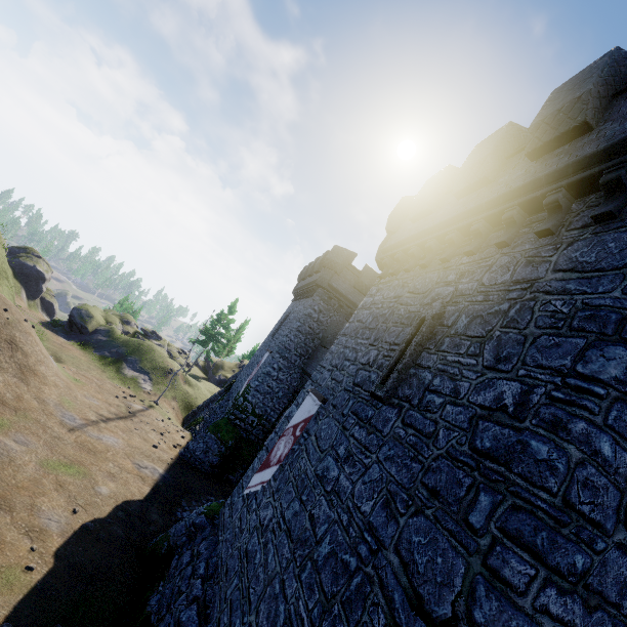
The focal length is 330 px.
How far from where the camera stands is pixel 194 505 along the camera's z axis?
53.9 ft

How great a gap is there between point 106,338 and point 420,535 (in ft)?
120

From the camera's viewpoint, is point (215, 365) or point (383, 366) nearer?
point (383, 366)

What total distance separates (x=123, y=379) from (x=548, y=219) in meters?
30.9

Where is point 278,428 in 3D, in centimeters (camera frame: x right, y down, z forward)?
(-129, 424, 1212)

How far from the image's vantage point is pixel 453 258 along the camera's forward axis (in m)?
8.77

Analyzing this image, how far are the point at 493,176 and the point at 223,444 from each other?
20029 millimetres

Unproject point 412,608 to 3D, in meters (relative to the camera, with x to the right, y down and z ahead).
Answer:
(1.18, 3.52, 3.94)

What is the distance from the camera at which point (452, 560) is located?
153 inches

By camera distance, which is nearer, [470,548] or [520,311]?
[470,548]

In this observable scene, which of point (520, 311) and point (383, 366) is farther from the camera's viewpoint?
point (383, 366)

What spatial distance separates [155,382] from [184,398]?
11.8ft

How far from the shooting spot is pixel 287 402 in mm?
22855

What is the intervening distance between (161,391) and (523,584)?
100ft

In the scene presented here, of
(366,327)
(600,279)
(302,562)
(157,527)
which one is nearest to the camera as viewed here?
(600,279)

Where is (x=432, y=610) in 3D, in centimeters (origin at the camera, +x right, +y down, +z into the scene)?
(135, 335, 373)

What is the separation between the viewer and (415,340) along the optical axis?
747 cm

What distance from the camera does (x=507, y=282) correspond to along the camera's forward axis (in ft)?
20.4

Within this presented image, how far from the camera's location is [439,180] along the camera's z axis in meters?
11.0

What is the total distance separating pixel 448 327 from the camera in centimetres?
696

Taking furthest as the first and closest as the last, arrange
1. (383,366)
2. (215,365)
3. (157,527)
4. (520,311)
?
1. (215,365)
2. (157,527)
3. (383,366)
4. (520,311)

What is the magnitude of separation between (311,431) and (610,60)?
34.6 ft

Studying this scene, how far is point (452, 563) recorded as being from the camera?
12.7 ft
